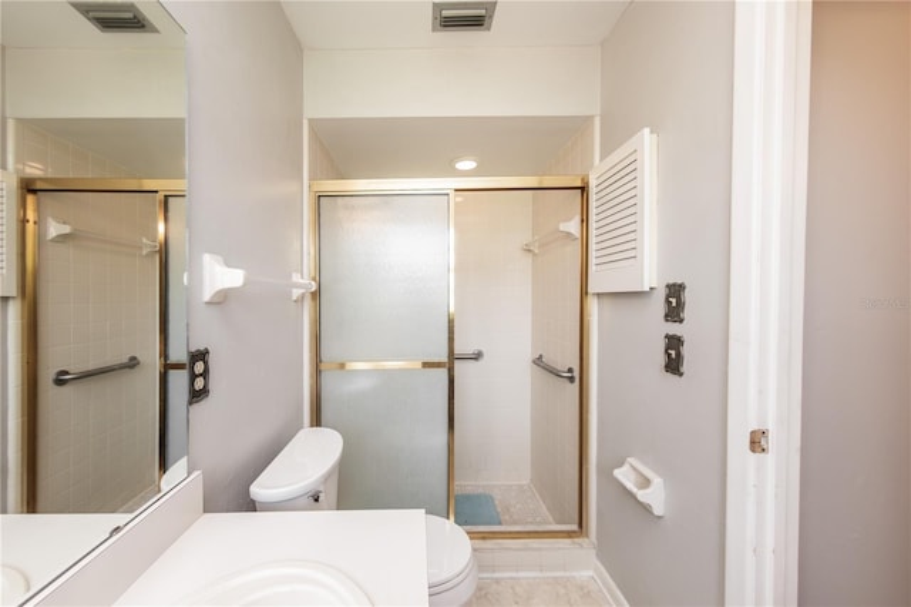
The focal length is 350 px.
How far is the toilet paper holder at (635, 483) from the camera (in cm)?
122.5
